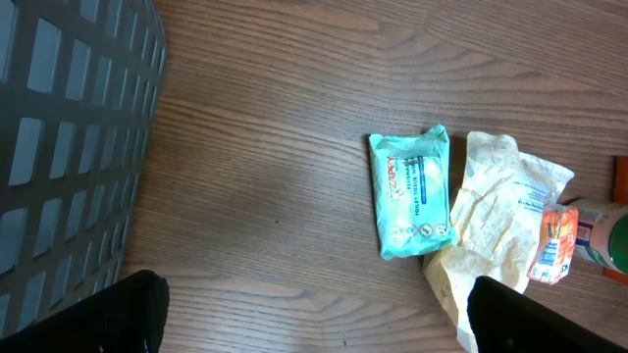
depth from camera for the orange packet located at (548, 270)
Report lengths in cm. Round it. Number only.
31
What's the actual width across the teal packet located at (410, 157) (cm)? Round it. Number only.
7
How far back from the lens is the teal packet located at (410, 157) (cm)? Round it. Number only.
31
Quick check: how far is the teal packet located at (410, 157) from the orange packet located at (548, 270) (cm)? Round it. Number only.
18
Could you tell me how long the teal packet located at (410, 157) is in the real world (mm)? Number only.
119
